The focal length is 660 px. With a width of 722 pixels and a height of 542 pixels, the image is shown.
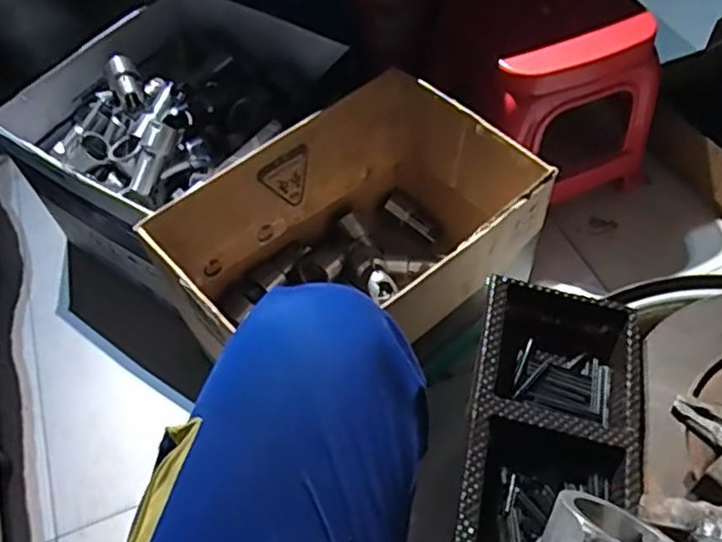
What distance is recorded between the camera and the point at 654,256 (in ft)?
3.117

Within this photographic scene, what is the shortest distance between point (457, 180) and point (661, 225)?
13.82 inches

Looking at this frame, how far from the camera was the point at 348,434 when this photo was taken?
39.2cm

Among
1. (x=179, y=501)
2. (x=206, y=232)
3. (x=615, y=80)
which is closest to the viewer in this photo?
(x=179, y=501)

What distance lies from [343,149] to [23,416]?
1.801 feet

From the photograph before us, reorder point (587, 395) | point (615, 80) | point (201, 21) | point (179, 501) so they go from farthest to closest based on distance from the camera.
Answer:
1. point (201, 21)
2. point (615, 80)
3. point (587, 395)
4. point (179, 501)

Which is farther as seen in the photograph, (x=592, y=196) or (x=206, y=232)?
(x=592, y=196)

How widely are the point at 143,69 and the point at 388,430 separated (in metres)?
0.722

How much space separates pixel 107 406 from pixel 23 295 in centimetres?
22.1

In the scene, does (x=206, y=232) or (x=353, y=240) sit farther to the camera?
(x=353, y=240)

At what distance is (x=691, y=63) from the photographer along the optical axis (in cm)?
102.8

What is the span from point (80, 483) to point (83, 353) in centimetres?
18.0

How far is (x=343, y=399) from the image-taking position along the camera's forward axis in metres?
0.395

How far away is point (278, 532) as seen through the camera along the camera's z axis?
36.5 centimetres

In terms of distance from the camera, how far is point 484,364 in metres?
0.465

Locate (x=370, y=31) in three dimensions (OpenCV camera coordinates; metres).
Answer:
(0.013, -0.334, 0.922)

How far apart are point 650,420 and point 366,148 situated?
48.3cm

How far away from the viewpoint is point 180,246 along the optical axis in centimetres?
71.6

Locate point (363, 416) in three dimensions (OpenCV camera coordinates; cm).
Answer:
(0.2, 8.8, 40.0)

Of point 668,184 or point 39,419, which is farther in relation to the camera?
point 668,184

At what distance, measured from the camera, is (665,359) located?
0.496m

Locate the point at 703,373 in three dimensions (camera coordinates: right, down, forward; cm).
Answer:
(25.3, 7.6, 48.6)

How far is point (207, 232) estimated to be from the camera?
29.06 inches
